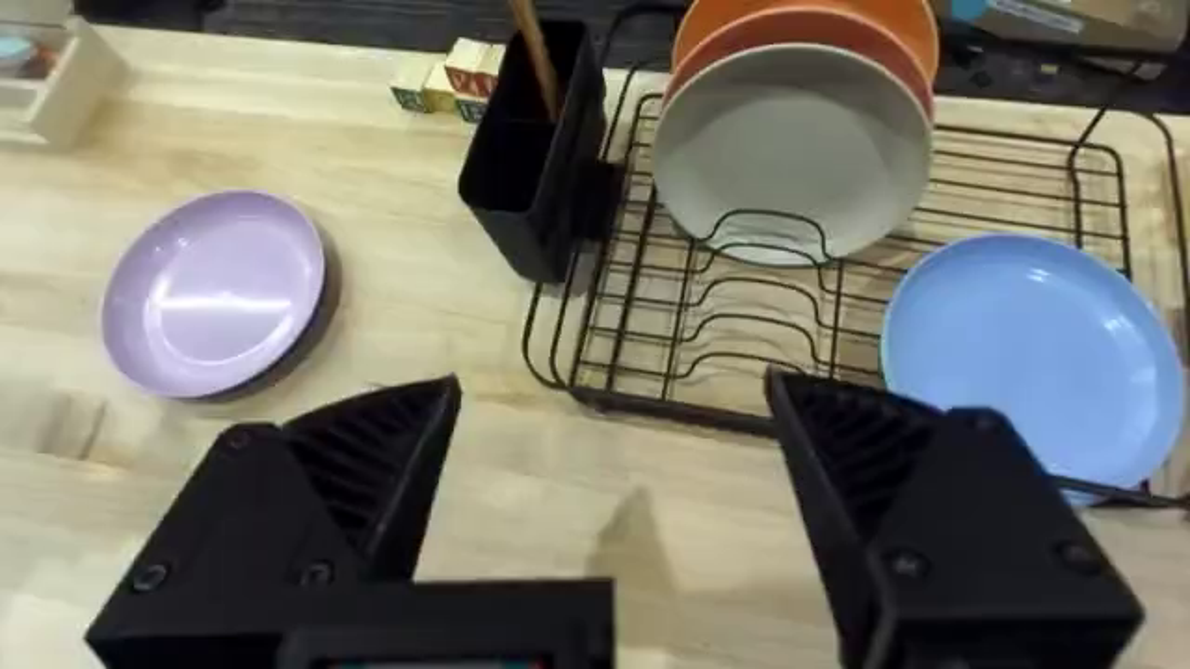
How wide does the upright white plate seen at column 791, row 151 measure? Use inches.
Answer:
My estimate is 6.8 in.
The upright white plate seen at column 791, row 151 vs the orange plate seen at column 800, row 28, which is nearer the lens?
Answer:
Looks like the orange plate.
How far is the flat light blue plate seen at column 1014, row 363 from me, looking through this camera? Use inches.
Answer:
I'd say 17.5 in.
